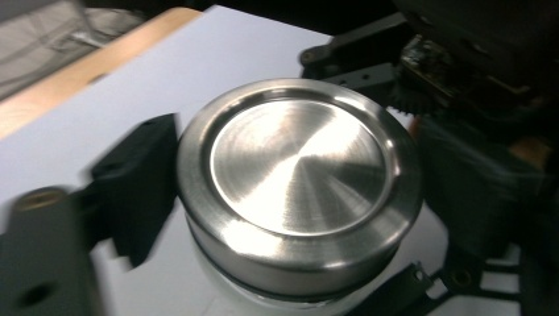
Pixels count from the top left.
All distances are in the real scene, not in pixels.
Input: Estimate the distance that separates pixel (x=13, y=116) and pixel (x=114, y=57).
Output: 15.7 cm
Input: Pixel (x=295, y=116) — depth?
Output: 9.1 cm
Input: Say the depth of the lid @ (x=297, y=178). It may not be in the frame, in which case answer "NOT_FOUND".
Output: 7.9 cm
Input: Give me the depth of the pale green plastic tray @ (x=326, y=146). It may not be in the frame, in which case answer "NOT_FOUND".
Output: NOT_FOUND
